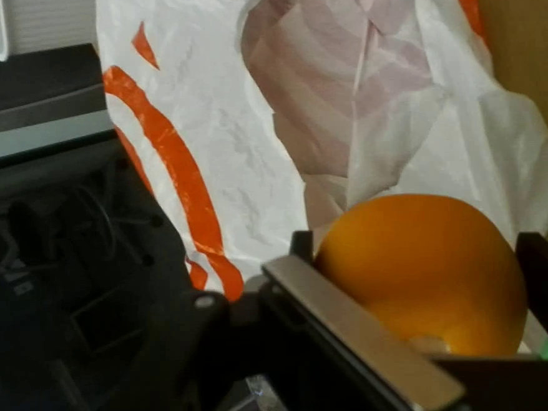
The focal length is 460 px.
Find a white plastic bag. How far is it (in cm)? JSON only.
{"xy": [308, 97], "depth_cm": 39.1}
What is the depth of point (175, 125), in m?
0.291
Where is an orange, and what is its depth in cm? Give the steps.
Location: (417, 255)
Endpoints: (323, 240), (525, 296)
Size in the image = √((525 - 323)² + (296 - 240)²) = 210 px
Real size ≈ 6.2 cm
Distance = focal length · real size / size in the image = 460 · 6.2 / 210 = 13.6 cm
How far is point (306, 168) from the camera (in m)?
0.402
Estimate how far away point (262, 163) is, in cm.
28.8
